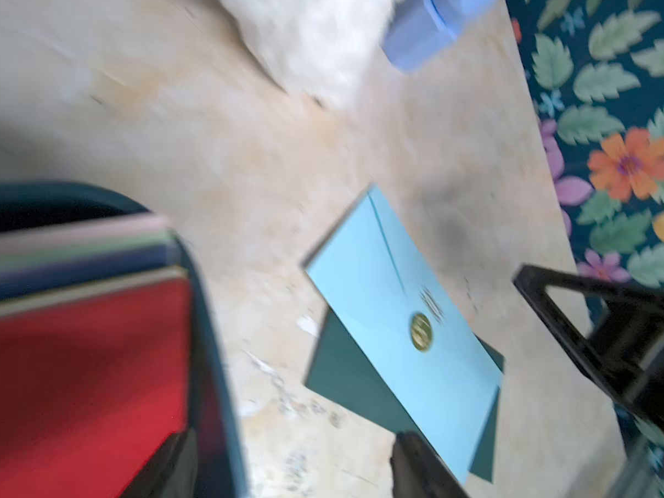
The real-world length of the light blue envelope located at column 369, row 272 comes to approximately 22.4 cm.
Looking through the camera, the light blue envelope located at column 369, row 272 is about 29.5 cm away.
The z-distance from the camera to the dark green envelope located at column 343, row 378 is 26.1 cm.
